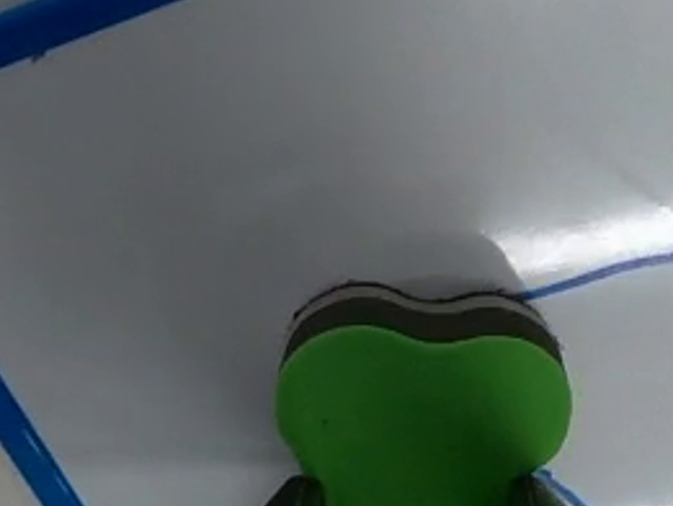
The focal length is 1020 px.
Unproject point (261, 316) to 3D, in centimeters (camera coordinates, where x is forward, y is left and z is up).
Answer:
(15.1, 1.1, -1.0)

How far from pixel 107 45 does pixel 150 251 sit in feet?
0.093

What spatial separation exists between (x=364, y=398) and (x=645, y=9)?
0.064 m

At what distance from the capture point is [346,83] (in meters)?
0.138

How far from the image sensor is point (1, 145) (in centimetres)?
14.0

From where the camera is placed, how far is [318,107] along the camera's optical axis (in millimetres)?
139

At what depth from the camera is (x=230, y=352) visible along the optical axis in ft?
0.502

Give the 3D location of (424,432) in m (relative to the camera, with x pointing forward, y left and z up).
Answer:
(0.136, -0.012, -0.025)

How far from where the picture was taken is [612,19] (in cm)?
13.6

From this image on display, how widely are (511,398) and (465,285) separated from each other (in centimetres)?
2.2

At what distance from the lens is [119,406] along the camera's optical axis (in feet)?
0.512

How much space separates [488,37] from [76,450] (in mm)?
88

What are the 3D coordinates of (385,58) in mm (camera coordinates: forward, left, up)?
(137, -7, 25)

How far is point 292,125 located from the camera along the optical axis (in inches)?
5.51

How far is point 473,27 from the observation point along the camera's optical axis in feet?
0.445

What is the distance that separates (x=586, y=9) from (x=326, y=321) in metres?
0.054

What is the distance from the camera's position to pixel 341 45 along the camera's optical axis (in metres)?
0.136
